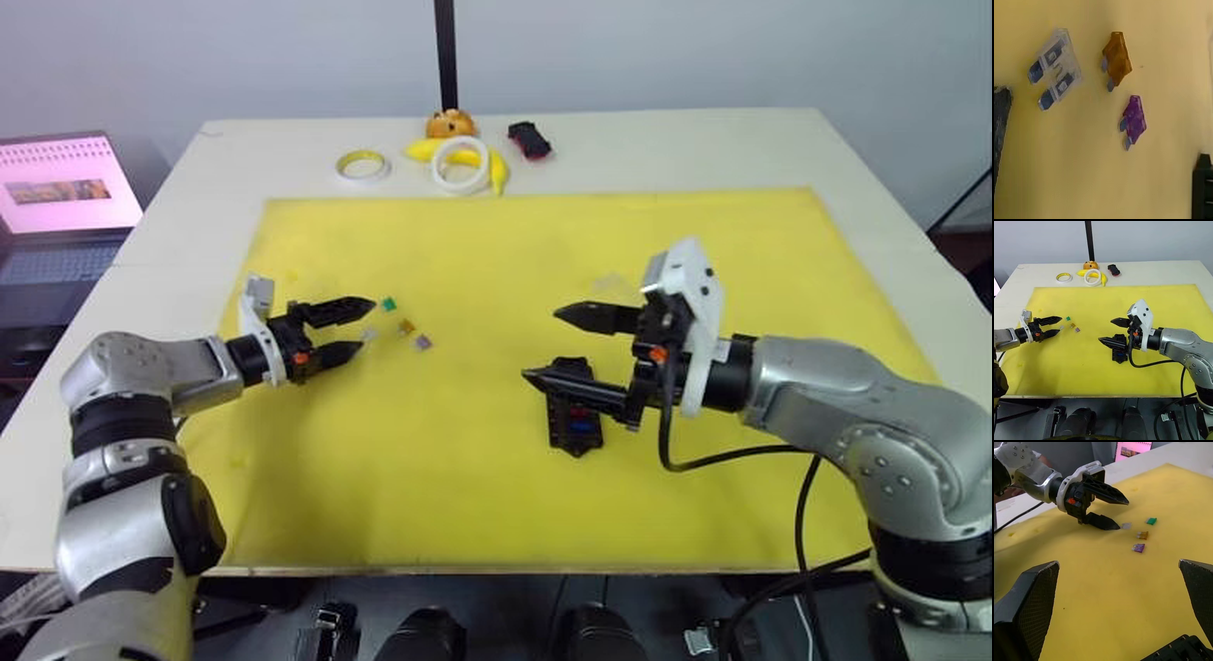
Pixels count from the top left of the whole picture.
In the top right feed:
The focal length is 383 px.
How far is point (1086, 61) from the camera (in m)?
0.13
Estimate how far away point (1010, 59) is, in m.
0.10
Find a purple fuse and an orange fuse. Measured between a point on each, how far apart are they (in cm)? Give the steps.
Purple fuse: pixel (1132, 120), depth ≈ 16.8 cm
Orange fuse: pixel (1116, 58), depth ≈ 15.2 cm
Offset in the image plane ≈ 2.8 cm
Depth offset = 16.8 - 15.2 = 1.6 cm
Straight-line distance = √(offset in the image plane² + depth offset²) = √(2.8² + 1.6²) = 3.2 cm
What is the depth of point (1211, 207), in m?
0.28
